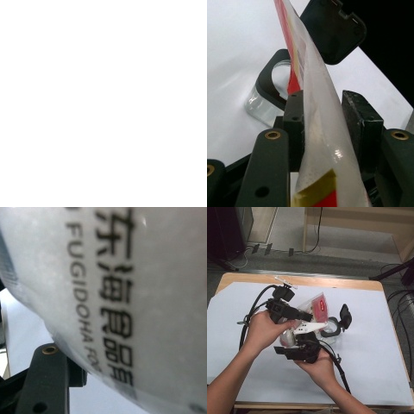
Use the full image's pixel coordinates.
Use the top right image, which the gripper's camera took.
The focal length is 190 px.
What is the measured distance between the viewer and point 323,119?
87mm

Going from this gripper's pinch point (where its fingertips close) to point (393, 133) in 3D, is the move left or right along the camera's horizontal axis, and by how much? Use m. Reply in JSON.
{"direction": "right", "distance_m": 0.027}

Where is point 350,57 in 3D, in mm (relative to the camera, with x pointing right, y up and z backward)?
(91, 105, -430)

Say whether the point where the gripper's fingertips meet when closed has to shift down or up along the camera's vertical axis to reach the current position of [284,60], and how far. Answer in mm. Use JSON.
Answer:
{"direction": "up", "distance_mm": 55}

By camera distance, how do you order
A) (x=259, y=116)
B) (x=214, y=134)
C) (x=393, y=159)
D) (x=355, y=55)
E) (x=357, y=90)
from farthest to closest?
(x=355, y=55) → (x=357, y=90) → (x=259, y=116) → (x=214, y=134) → (x=393, y=159)

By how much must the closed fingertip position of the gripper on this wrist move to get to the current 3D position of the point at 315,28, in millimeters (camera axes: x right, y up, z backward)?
(-1, 88, -105)

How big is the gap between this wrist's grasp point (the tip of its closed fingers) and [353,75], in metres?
0.318

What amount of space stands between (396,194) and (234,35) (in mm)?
319

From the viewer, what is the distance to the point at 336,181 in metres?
0.073

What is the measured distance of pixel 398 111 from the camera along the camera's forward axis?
17.47 inches

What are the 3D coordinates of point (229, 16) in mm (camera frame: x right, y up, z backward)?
(-138, 148, -314)

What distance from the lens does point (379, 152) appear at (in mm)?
81

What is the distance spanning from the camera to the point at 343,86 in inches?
15.09

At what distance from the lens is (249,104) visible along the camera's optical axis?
26.8 cm

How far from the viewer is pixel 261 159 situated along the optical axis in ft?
0.200

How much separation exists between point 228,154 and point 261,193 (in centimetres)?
21.0

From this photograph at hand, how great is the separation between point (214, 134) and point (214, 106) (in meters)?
0.039

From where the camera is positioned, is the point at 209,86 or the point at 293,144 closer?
the point at 293,144

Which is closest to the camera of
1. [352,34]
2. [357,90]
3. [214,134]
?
[352,34]

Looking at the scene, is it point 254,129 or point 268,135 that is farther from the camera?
point 254,129

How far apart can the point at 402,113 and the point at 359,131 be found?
41.7 centimetres

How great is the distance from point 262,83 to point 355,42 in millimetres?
114

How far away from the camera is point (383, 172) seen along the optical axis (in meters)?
0.076

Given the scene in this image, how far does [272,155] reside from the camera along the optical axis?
63 millimetres

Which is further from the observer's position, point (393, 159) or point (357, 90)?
point (357, 90)

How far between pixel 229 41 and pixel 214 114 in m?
0.124

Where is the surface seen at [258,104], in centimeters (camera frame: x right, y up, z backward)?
(-7.2, -0.2, -25.6)
